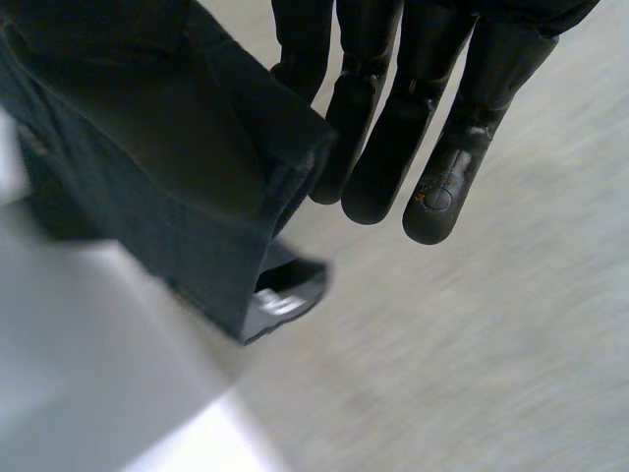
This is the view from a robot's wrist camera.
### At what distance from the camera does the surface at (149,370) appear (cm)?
52.5 cm.

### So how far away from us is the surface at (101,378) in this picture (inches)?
Depth: 18.0 in.

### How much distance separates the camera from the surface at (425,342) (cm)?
Depth: 54.8 cm.

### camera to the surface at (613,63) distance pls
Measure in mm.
About 539 mm.

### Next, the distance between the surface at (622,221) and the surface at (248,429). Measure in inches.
Around 23.8 in.

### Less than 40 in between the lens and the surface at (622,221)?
Yep.

